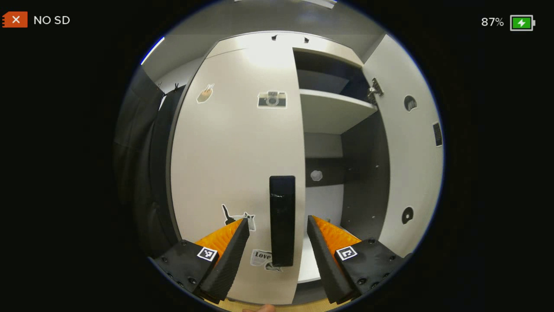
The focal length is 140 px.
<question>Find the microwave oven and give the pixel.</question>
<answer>I can't tell, because I don't see any microwave oven.</answer>
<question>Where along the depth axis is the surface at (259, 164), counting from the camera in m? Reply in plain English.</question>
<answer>The camera is separated from the surface at (259, 164) by 0.185 meters.</answer>
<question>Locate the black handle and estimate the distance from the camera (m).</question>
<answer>(282, 221), 0.138 meters</answer>
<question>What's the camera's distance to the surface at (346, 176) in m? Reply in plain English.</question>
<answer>Seen from the camera, the surface at (346, 176) lies at a depth of 0.507 meters.</answer>
